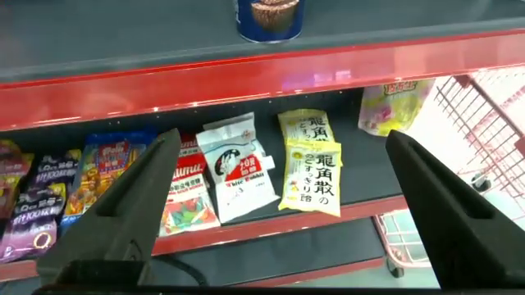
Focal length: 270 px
real length of the white packet at <244, 191>?
Answer:
Around 20.4 centimetres
For a two-finger grasp, how wide is the white packet at <244, 191>?
Answer:
Around 11.9 centimetres
Width of the yellow packet at <312, 170> please.
Answer:
Around 12.3 centimetres
